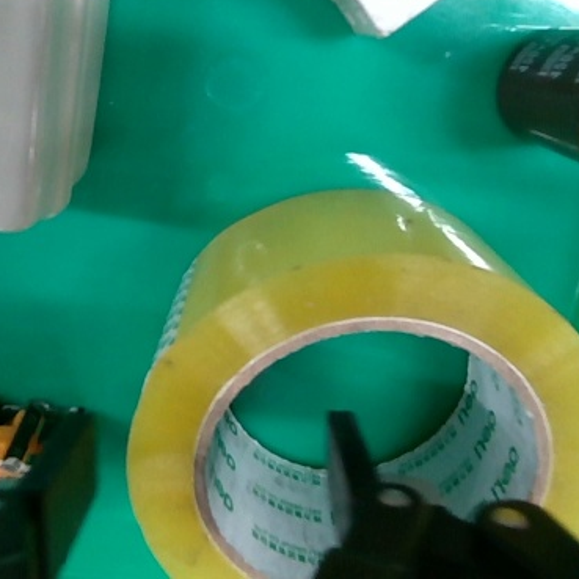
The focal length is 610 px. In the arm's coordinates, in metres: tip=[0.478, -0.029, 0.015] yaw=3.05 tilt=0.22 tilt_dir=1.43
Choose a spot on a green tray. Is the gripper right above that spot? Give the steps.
Green tray: at (247, 101)
Going straight down, the gripper lands at: (211, 439)
Gap right in the image: about 0.011 m
Gap up in the image: about 0.088 m
Image right, in the arm's axes = (cos(yaw), sin(yaw)) = (cos(3.05), sin(3.05)) = (-0.996, 0.091)
Image up, in the arm's axes = (-sin(yaw), cos(yaw)) = (-0.091, -0.996)
Move = gap right * image right + gap up * image up = 0.011 * (-0.996, 0.091) + 0.088 * (-0.091, -0.996) = (-0.019, -0.087) m
Target = tip + move = (0.478, -0.029) + (-0.019, -0.087) = (0.459, -0.116) m
Distance to move = sqrt((-0.019)^2 + (-0.087)^2) = 0.089 m
Lined up (within 0.02 m)? 0.089 >= 0.02, so no
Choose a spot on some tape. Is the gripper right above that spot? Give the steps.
Tape: at (324, 265)
Going straight down, the gripper lands at: (211, 439)
Gap right in the image: about 0.026 m
Gap up in the image: about 0.062 m
Image right, in the arm's axes = (cos(yaw), sin(yaw)) = (cos(3.05), sin(3.05)) = (-0.996, 0.091)
Image up, in the arm's axes = (-sin(yaw), cos(yaw)) = (-0.091, -0.996)
Move = gap right * image right + gap up * image up = 0.026 * (-0.996, 0.091) + 0.062 * (-0.091, -0.996) = (-0.032, -0.059) m
Target = tip + move = (0.478, -0.029) + (-0.032, -0.059) = (0.446, -0.088) m
Distance to move = sqrt((-0.032)^2 + (-0.059)^2) = 0.067 m
Lined up (within 0.02 m)? 0.067 >= 0.02, so no
